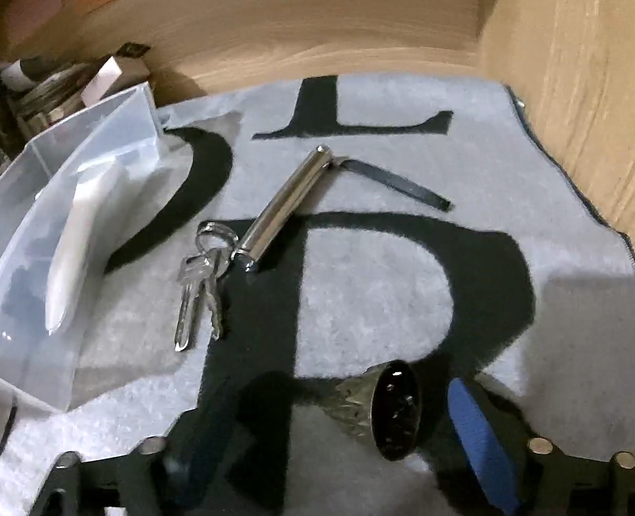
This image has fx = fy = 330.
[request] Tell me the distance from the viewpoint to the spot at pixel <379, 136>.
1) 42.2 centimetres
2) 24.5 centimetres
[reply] 2
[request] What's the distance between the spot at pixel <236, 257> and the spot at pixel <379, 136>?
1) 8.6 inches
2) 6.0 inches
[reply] 2
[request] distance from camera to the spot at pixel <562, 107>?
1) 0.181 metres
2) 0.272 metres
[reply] 1
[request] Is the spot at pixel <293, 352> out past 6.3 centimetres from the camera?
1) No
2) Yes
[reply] 2
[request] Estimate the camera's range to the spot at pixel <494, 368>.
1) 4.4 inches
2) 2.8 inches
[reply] 1
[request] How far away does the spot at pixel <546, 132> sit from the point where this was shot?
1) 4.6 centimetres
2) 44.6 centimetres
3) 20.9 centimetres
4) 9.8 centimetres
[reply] 3
